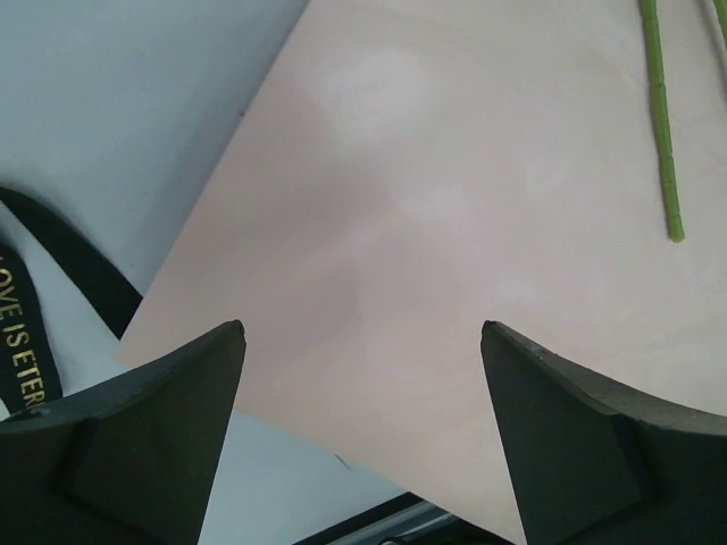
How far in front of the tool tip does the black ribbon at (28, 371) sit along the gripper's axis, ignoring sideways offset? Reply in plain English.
The remaining forward travel before the fingers are even with the black ribbon at (28, 371) is 33 millimeters.

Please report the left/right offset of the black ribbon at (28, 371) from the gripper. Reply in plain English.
I need to move sideways to line up with the black ribbon at (28, 371), and the move is 186 millimeters left.

